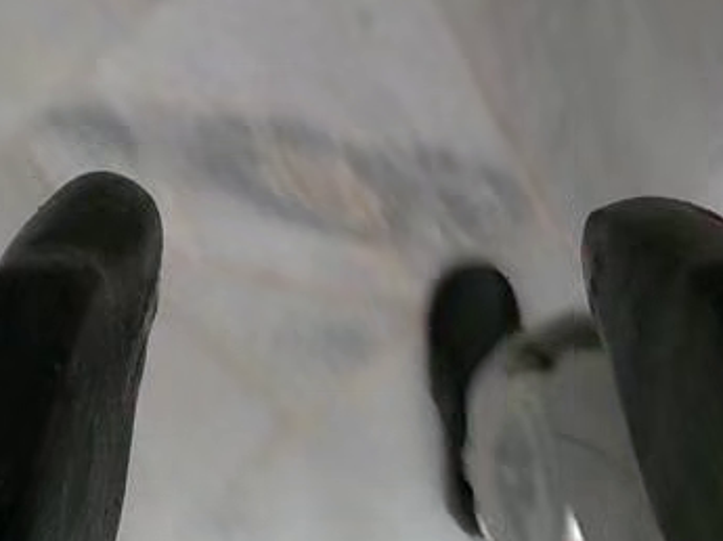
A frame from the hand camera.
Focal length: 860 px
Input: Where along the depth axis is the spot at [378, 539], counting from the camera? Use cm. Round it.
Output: 64
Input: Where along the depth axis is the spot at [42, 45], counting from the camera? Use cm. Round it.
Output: 64
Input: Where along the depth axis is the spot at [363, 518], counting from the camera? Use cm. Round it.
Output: 64
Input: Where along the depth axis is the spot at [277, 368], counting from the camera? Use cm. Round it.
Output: 64
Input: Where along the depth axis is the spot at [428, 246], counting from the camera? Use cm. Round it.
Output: 63
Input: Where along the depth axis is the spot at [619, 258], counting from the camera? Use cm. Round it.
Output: 10
